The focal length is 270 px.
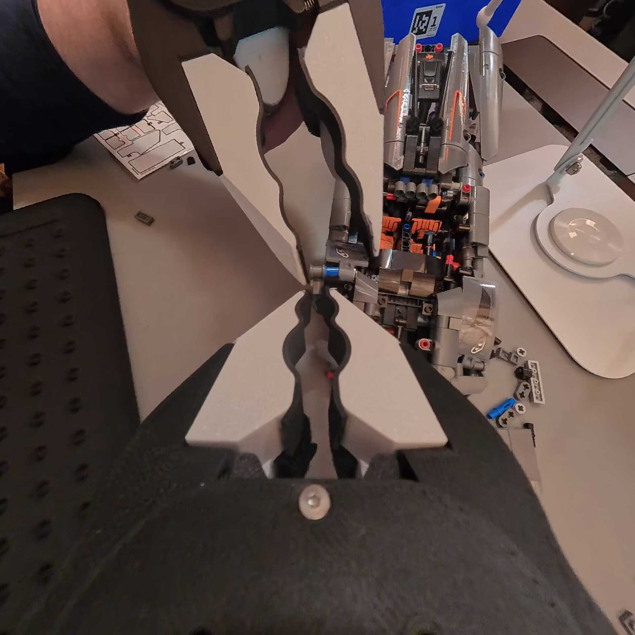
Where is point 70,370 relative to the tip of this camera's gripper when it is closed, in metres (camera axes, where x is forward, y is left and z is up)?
(0.034, 0.173, -0.052)

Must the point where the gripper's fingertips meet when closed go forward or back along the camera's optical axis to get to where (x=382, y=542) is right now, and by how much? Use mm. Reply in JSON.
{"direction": "back", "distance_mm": 108}

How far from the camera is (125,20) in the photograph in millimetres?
151

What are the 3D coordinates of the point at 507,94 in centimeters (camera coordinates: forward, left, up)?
(33.4, -23.8, 28.0)

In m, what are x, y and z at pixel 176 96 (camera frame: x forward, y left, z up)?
(0.107, 0.057, 0.089)

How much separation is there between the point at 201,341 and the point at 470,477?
0.20 m

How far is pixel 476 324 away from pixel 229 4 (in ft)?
0.66

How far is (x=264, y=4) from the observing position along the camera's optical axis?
0.10 metres

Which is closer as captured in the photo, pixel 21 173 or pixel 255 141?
pixel 255 141

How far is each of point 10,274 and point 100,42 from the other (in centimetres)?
18.2

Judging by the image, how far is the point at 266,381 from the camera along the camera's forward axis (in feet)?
0.26

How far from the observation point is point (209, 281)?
0.24 metres

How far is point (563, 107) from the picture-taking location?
1.071 ft

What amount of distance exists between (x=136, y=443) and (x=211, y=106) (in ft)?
0.41

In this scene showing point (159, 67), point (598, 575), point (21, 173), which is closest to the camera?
point (159, 67)

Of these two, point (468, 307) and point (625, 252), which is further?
point (625, 252)

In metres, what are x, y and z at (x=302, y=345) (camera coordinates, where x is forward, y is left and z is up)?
(0.119, 0.007, -0.012)

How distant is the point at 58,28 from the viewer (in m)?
0.17

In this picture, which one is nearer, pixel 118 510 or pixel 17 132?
pixel 118 510

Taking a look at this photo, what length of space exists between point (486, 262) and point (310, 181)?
0.19 metres

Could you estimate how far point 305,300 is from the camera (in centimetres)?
12.2

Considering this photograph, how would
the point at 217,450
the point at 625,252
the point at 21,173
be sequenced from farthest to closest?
the point at 21,173, the point at 625,252, the point at 217,450

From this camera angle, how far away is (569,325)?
0.22 m

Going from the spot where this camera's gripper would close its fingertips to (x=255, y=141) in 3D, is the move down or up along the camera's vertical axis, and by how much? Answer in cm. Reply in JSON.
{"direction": "up", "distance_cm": 6.2}

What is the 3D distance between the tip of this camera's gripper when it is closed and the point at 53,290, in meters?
0.21

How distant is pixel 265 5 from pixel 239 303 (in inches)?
6.82

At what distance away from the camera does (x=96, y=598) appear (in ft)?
0.13
